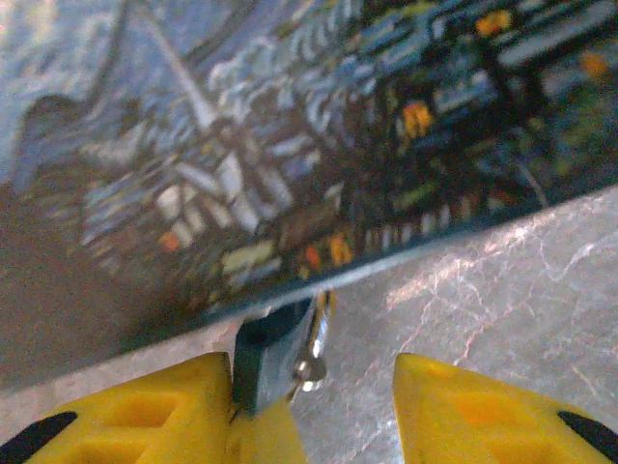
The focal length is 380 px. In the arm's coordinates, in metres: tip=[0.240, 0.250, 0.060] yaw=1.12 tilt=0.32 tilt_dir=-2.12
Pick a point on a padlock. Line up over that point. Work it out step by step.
Padlock: pixel (270, 353)
Spot straight below the gripper: (355, 278)
Error right in the picture: about -0.007 m
Error up in the picture: about 0.011 m (measured in the arm's xy plane; from this camera angle, the point appears below the landing spot)
Picture right, in the arm's axes = (cos(yaw), sin(yaw)) = (cos(1.12), sin(1.12)) = (0.436, 0.900)
Picture up, in the arm's axes = (-sin(yaw), cos(yaw)) = (-0.900, 0.436)
Move = error right * picture right + error up * picture up = -0.007 * (0.436, 0.900) + 0.011 * (-0.900, 0.436) = (-0.013, -0.002) m
New position = tip + move = (0.240, 0.250) + (-0.013, -0.002) = (0.227, 0.248) m
Length of the move = sqrt((-0.013)^2 + (-0.002)^2) = 0.013 m
Already lined up (within 0.02 m)? 0.013 < 0.02, so yes
